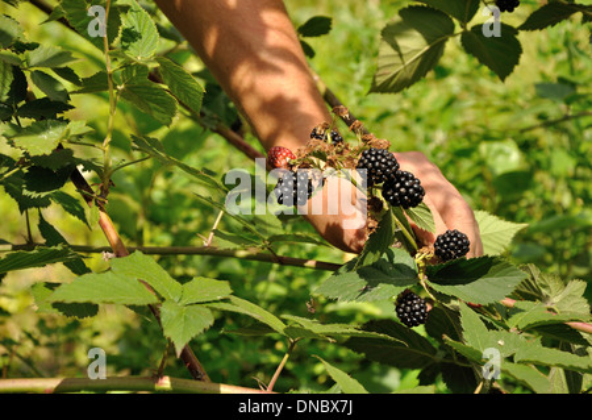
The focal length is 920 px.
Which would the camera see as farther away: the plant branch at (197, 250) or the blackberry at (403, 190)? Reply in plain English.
Of the plant branch at (197, 250) and the blackberry at (403, 190), the one sitting further away is the plant branch.
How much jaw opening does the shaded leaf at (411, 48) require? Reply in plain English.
The breadth of the shaded leaf at (411, 48) is about 1.7 in.
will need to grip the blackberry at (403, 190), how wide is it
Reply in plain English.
The blackberry at (403, 190) is roughly 0.8 in across.
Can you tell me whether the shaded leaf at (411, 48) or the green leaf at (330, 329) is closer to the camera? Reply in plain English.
Comparing the shaded leaf at (411, 48) and the green leaf at (330, 329), the smaller distance from the camera belongs to the green leaf.
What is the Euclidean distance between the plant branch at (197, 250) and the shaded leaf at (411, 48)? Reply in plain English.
The vector from the plant branch at (197, 250) to the shaded leaf at (411, 48) has a length of 7.9 in.
